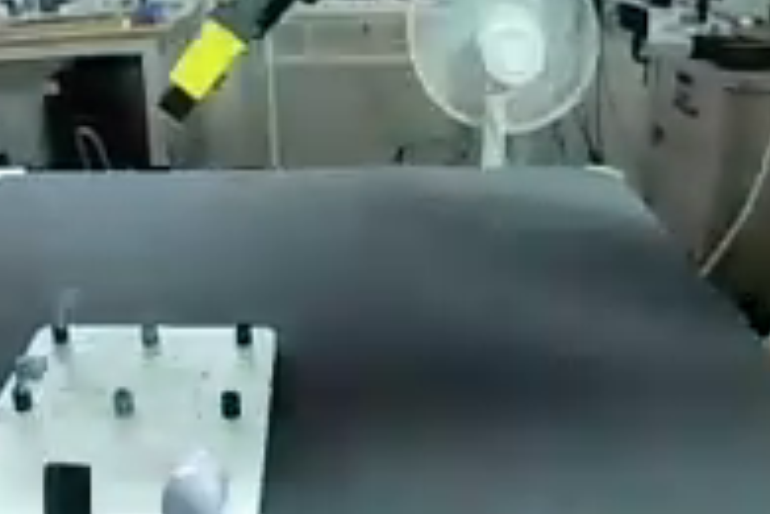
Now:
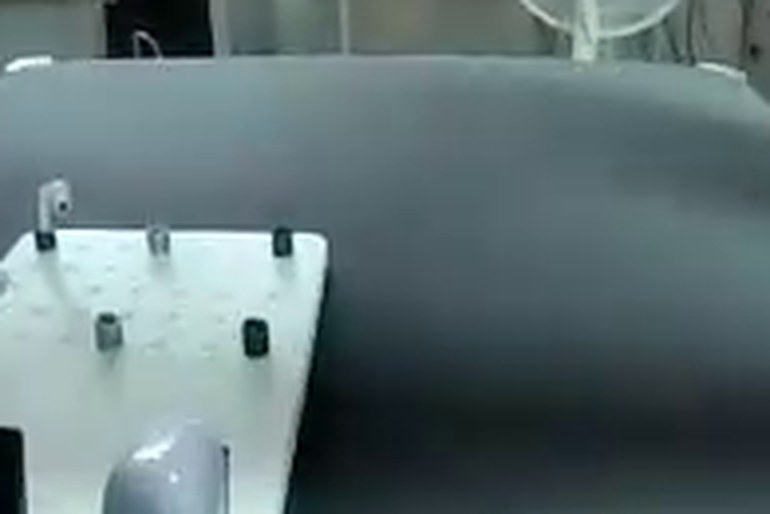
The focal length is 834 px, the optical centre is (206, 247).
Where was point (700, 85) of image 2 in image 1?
[592, 187]
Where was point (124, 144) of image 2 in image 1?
[104, 252]
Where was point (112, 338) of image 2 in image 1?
[126, 407]
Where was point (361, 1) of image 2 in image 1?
[287, 93]
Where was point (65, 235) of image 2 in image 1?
[76, 330]
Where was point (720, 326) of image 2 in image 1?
[571, 386]
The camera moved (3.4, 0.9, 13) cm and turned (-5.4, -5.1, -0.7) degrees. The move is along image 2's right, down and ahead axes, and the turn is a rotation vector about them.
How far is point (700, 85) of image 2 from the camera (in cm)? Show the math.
In image 1: (592, 187)
Lens distortion: too large to triangulate
Estimated depth ≈ 60.0 cm
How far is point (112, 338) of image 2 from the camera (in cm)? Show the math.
In image 1: (126, 407)
Lens distortion: small
Corrected for the turn = (126, 407) rotated by (5.4, 5.1, 0.7) degrees = (200, 326)
Parallax in x = 200 − 112 = 88 px
Pixels from centre = 200 − 206 = -6 px
Depth = (focal length × move right − pixels from centre × move ahead) ÷ parallax = (834 × 3.4 − (-6) × 13) ÷ 88 = (2835.6 − (-78)) ÷ 88 = 2913.6 ÷ 88 = 33.1 cm
